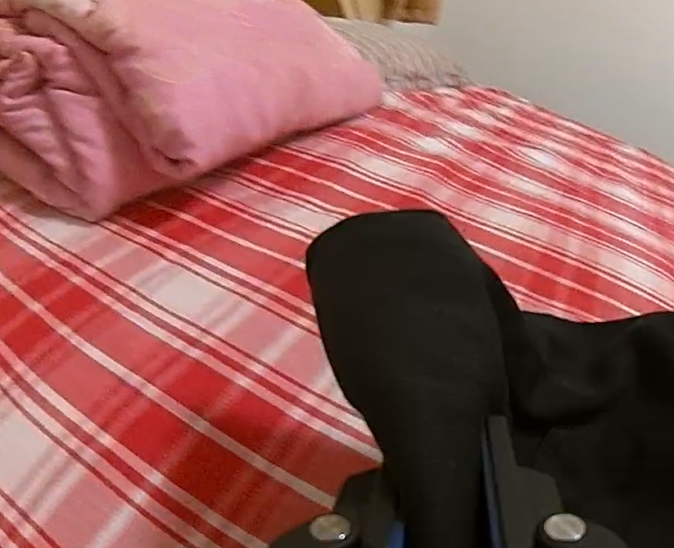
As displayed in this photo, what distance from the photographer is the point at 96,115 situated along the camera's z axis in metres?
0.394

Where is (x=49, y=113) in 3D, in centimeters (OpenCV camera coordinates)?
(-27.5, -14.8, 39.6)

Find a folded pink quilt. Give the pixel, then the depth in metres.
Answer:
(161,107), 0.381 metres

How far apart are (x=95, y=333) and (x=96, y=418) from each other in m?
0.071

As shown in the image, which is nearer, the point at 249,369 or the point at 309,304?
the point at 249,369

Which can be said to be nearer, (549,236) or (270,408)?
(270,408)

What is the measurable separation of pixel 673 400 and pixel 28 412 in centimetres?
33.1

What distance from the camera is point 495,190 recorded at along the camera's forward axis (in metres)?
0.644

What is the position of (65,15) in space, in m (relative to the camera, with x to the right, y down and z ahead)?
(-0.265, -0.236, 0.372)

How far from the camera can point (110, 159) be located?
40.2 cm

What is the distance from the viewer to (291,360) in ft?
1.056

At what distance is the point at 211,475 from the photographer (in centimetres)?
24.4

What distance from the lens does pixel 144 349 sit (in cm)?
30.9

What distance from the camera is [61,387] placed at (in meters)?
0.273

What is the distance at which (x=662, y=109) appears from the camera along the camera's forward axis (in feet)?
5.651

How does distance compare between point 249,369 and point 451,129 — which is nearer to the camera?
point 249,369

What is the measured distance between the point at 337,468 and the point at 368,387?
5.56 inches

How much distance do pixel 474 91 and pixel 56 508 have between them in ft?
4.255
